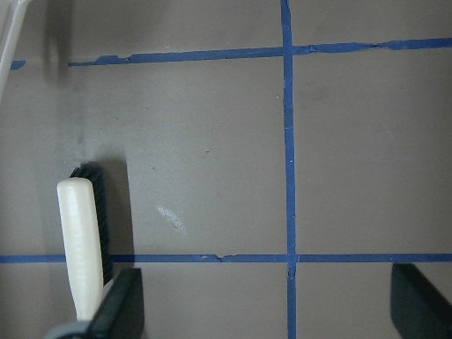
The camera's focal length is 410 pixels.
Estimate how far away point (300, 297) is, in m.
0.487
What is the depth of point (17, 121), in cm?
48.5
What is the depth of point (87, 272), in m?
0.446
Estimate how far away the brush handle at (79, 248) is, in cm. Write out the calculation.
Actual size ≈ 3.6 cm
Opposite edges: (65, 250), (99, 246)
Size in pixels = √((99 - 65)² + (250 - 246)²) = 34 px
Depth = focal length × actual size / size in pixels = 410 × 3.6 / 34 = 43.4 cm
